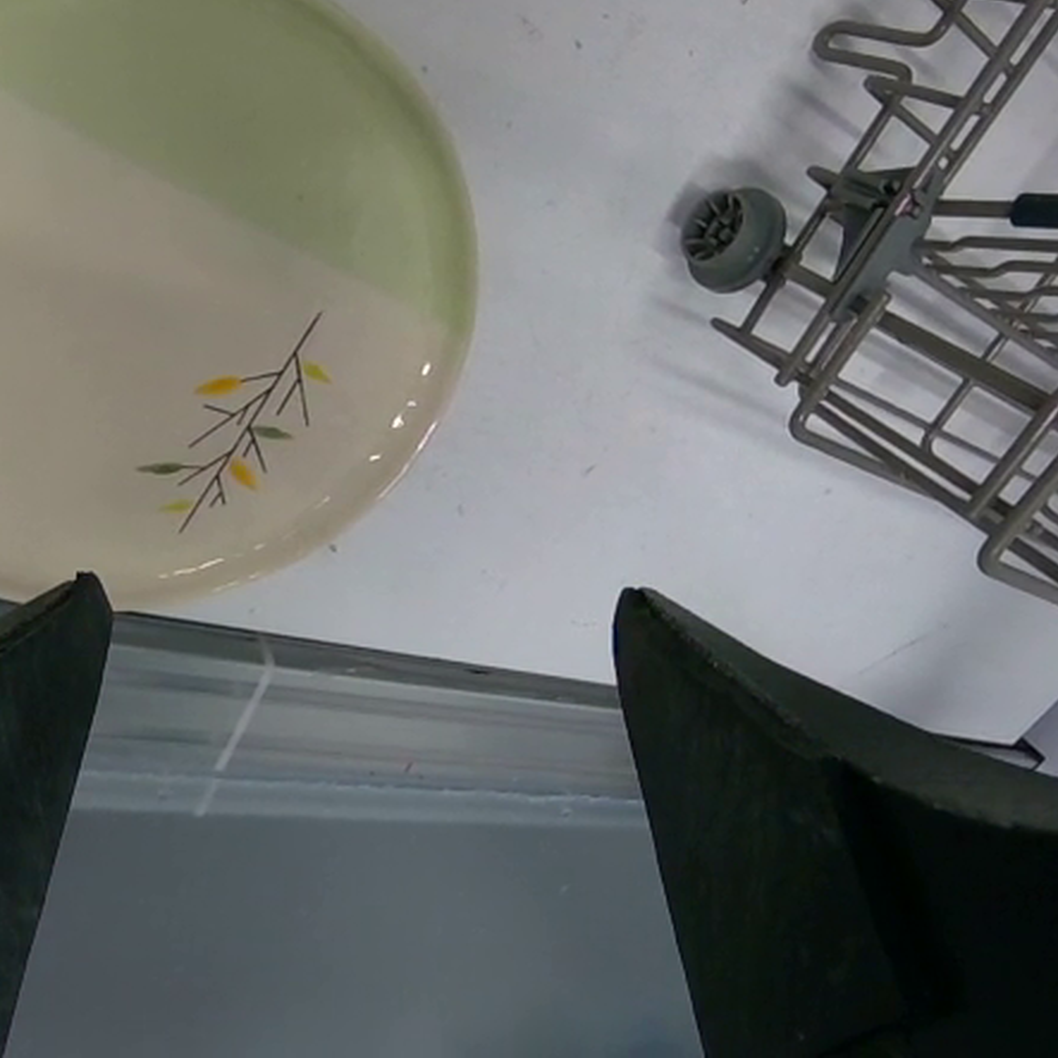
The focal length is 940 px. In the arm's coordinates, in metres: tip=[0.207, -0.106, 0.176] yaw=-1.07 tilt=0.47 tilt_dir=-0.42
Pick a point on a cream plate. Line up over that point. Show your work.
Cream plate: at (103, 232)
Spot straight below the gripper: (173, 260)
Offset right in the image ≈ -0.018 m
Offset up in the image ≈ 0.010 m
Image right, in the arm's axes = (cos(yaw), sin(yaw)) = (cos(-1.07), sin(-1.07)) = (0.480, -0.877)
Image up, in the arm's axes = (-sin(yaw), cos(yaw)) = (0.877, 0.480)
Move = offset right × image right + offset up × image up = -0.018 × (0.480, -0.877) + 0.010 × (0.877, 0.480) = (0.000, 0.021) m
Target = tip + move = (0.207, -0.106) + (0.000, 0.021) = (0.207, -0.085) m
Length of the move = √(0.000² + 0.021²) = 0.021 m
Lined up before the move (within 0.02 m)? 0.021 ≥ 0.02, so no
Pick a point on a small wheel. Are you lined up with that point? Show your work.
Small wheel: at (736, 228)
Spot straight below the gripper: (173, 260)
Offset right in the image ≈ 0.178 m
Offset up in the image ≈ -0.002 m
Image right, in the arm's axes = (cos(yaw), sin(yaw)) = (cos(-1.07), sin(-1.07)) = (0.480, -0.877)
Image up, in the arm's axes = (-sin(yaw), cos(yaw)) = (0.877, 0.480)
Move = offset right × image right + offset up × image up = 0.178 × (0.480, -0.877) + (-0.002) × (0.877, 0.480) = (0.084, -0.157) m
Target = tip + move = (0.207, -0.106) + (0.084, -0.157) = (0.291, -0.263) m
Length of the move = √(0.084² + (-0.157)²) = 0.178 m
Lined up (within 0.02 m)? 0.178 ≥ 0.02, so no
